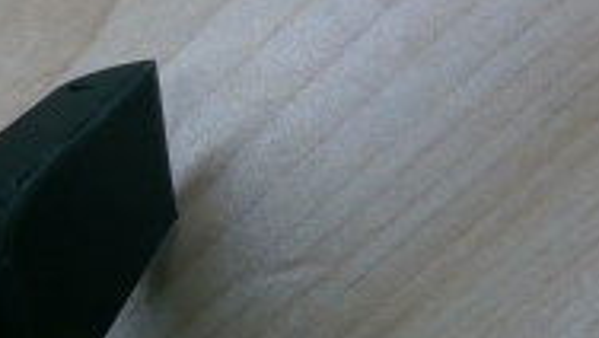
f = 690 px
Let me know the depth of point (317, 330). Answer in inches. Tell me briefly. Looks like 3.8 inches.
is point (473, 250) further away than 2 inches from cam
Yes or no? Yes
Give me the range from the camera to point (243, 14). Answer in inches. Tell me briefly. The camera is 4.5 inches from point (243, 14).
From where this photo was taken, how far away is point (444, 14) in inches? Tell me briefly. I'd say 4.3 inches.
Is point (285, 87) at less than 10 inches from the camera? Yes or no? Yes
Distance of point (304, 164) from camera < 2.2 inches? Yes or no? No
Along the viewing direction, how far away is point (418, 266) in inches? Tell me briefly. Close to 3.8 inches.
